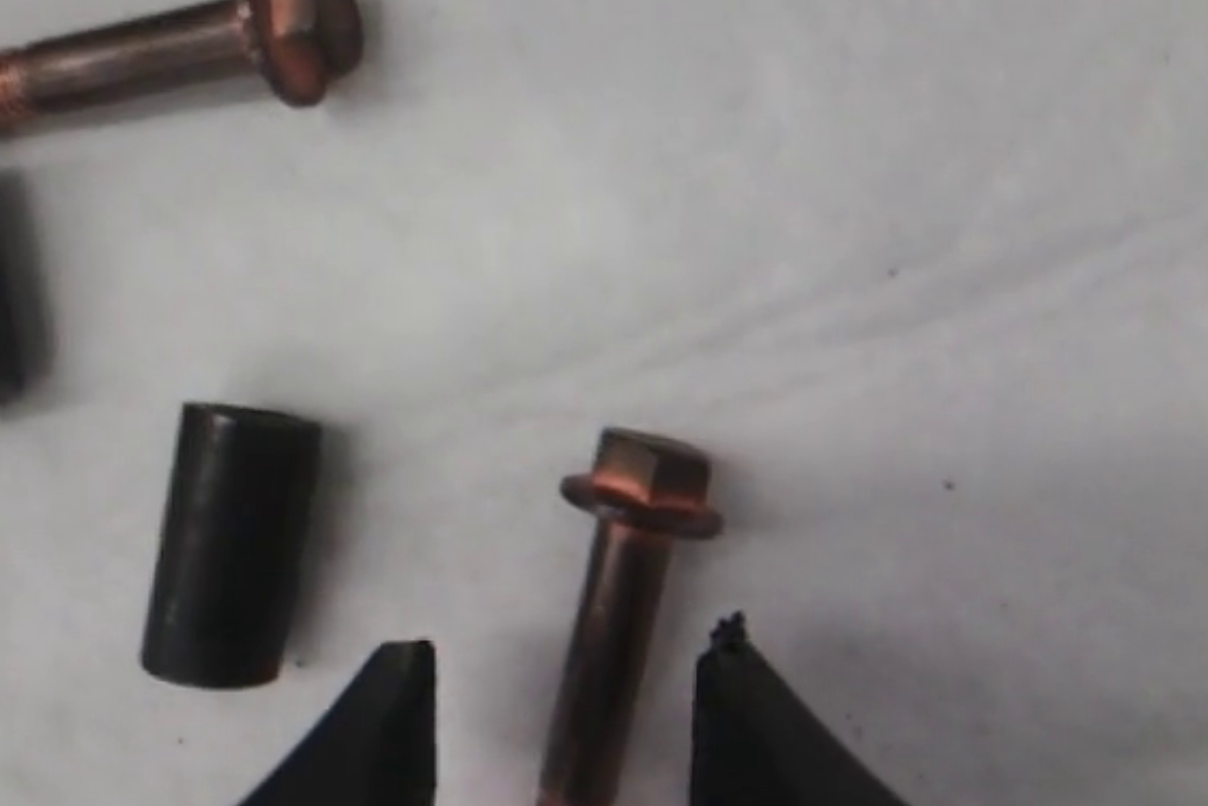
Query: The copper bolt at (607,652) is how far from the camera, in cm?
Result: Roughly 12.9 centimetres.
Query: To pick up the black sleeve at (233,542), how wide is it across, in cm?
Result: About 1.8 centimetres across.
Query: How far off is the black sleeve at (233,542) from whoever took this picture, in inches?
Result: The depth is 5.2 inches.
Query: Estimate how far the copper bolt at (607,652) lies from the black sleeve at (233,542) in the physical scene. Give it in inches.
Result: My estimate is 1.9 inches.
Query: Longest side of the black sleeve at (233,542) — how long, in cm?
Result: My estimate is 3.5 centimetres.
